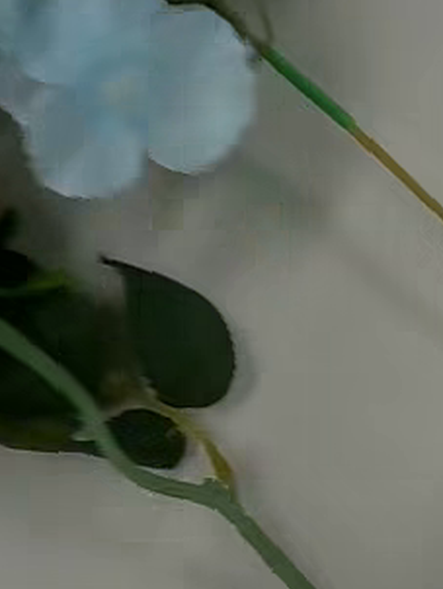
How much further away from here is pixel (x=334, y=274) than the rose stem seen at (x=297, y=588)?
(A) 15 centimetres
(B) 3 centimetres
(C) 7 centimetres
(B) 3 centimetres
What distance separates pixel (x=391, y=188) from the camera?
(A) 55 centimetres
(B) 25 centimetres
(B) 25 centimetres
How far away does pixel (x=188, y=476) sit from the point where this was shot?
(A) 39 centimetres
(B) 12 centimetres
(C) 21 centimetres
(C) 21 centimetres
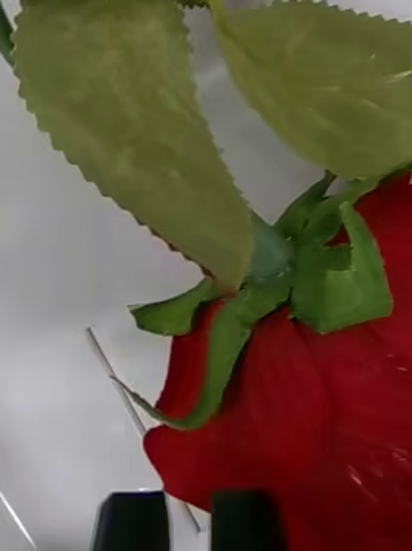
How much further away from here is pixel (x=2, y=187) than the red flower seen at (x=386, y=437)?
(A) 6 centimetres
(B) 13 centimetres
(A) 6 centimetres
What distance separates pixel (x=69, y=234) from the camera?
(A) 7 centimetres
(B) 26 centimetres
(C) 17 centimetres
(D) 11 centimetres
(C) 17 centimetres
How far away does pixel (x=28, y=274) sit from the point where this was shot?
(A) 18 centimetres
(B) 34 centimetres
(A) 18 centimetres
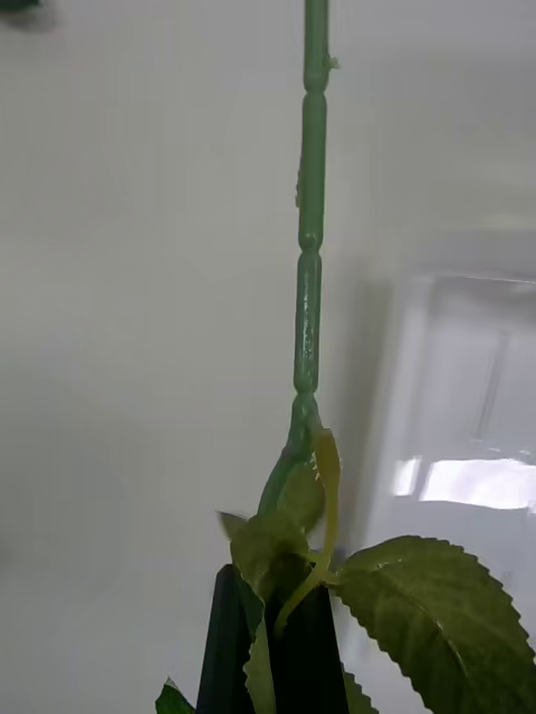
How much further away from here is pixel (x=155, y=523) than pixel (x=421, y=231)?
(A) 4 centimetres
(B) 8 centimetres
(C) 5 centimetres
(B) 8 centimetres
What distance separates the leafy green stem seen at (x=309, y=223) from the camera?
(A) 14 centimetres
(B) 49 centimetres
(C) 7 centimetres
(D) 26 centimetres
(D) 26 centimetres
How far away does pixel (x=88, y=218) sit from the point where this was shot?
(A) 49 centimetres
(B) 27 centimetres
(B) 27 centimetres
